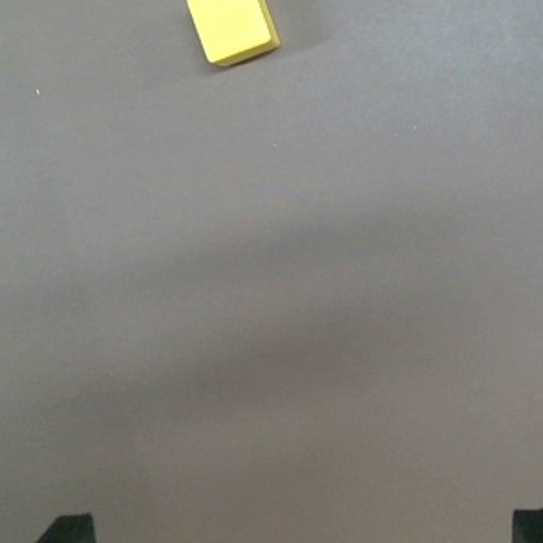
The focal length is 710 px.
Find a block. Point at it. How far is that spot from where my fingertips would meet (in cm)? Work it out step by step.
Where the fingertips would meet: at (305, 523), depth ≈ 16.4 cm
Block: at (233, 19), depth ≈ 51.6 cm
Forward = object depth - fingertip depth = 51.6 - 16.4 = 35.2 cm
Right of the fingertips ≈ -7.6 cm
Down from the fingertips ≈ -24.0 cm
Total distance = √(forward² + right² + down²) = √(35.2² + (-7.6)² + (-24.0)²) = 43.3 cm
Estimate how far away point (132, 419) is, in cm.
63.5
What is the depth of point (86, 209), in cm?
59.8
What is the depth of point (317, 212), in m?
0.587
